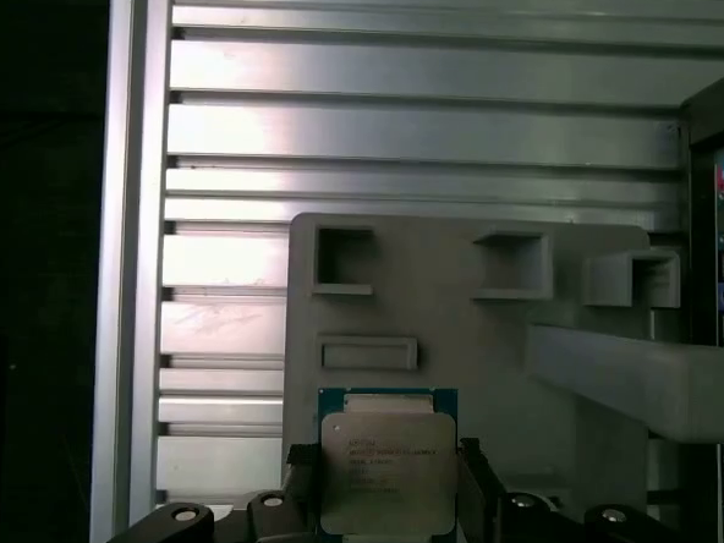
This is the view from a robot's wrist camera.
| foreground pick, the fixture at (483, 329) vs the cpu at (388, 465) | the cpu |
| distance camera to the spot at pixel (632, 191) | 30.3 centimetres |
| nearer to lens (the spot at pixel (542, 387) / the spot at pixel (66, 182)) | the spot at pixel (542, 387) |
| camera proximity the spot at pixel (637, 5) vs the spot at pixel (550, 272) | the spot at pixel (550, 272) |
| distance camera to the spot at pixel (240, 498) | 28.4 centimetres |
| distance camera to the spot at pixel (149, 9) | 29.6 centimetres |
